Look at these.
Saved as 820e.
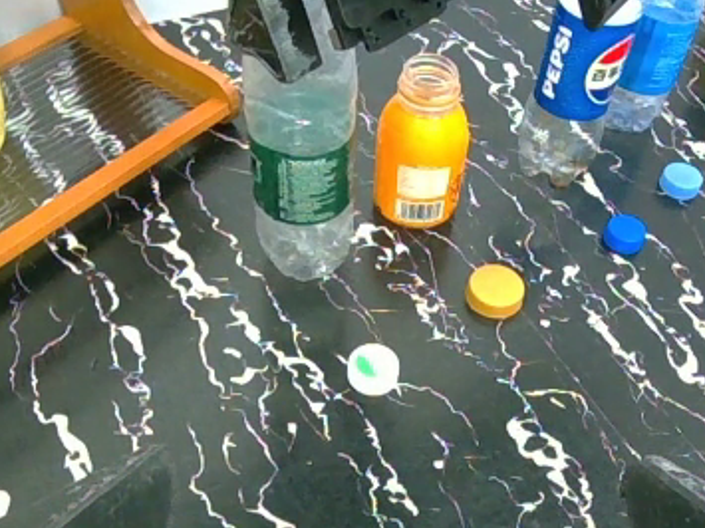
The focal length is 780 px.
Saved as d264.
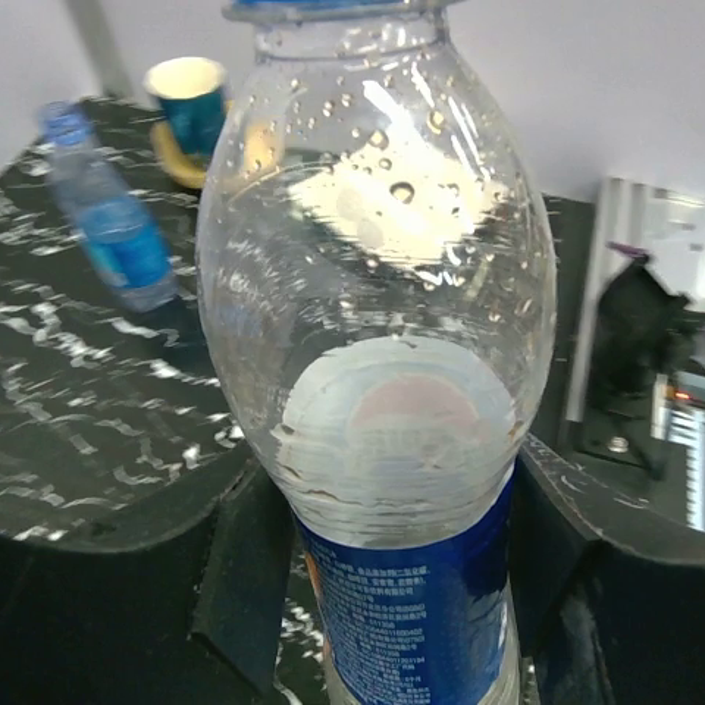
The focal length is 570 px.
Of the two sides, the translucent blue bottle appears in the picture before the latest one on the right.
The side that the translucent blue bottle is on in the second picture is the left.
